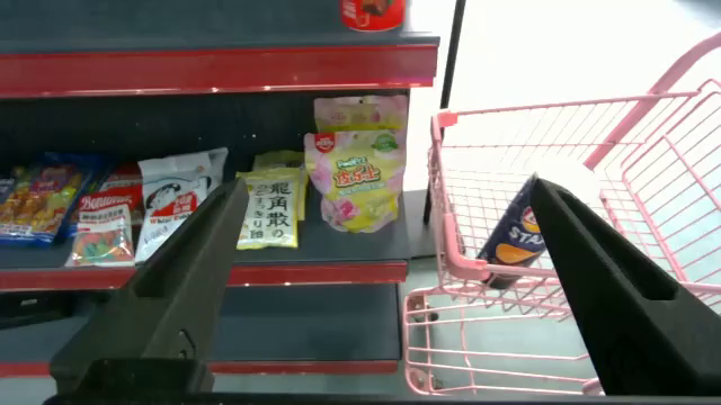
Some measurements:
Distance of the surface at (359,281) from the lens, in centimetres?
68.7 centimetres or so.
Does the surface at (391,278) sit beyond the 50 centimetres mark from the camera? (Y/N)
Y
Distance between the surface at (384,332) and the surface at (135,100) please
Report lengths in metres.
Somewhere around 0.785 metres.
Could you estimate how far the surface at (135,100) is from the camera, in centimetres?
About 73.8 centimetres from the camera.
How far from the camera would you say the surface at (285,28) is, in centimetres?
It's roughly 35.6 centimetres from the lens.
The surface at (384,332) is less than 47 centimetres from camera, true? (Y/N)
N
